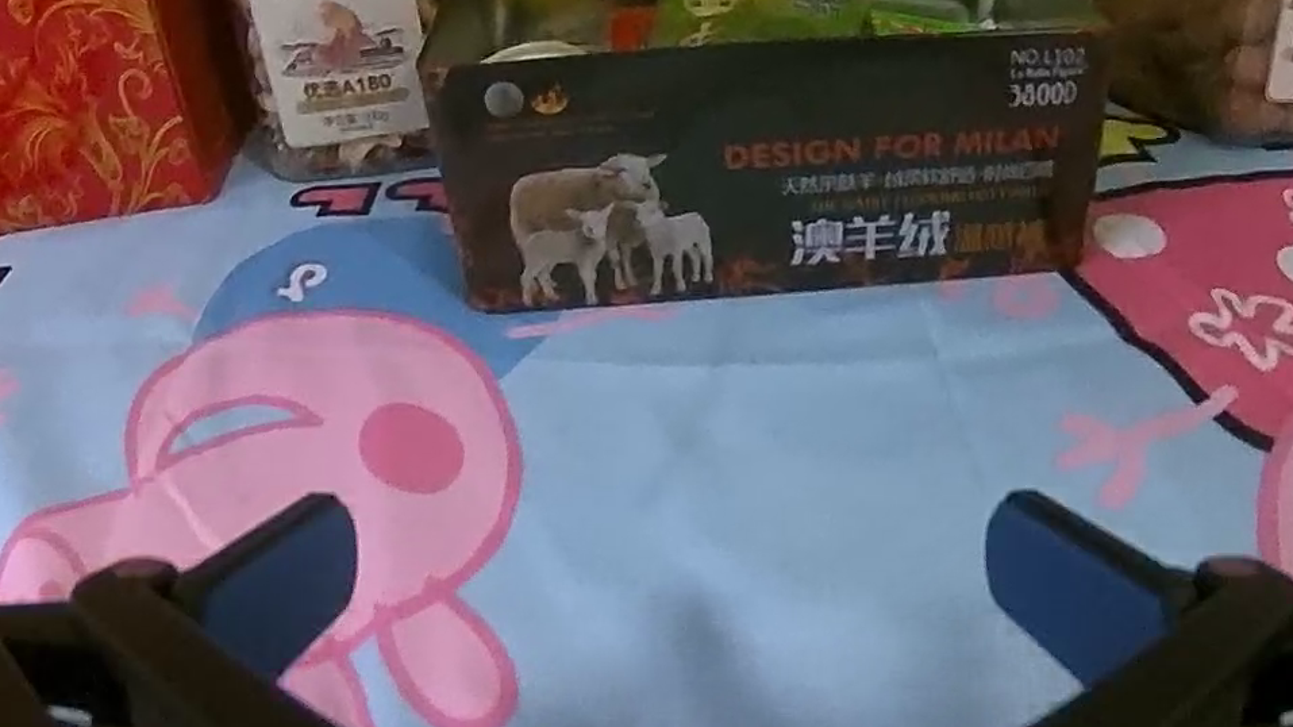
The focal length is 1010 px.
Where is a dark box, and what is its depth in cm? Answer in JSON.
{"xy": [865, 160], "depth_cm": 28.4}
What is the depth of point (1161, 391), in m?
0.262
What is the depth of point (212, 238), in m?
0.357
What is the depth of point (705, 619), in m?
0.218
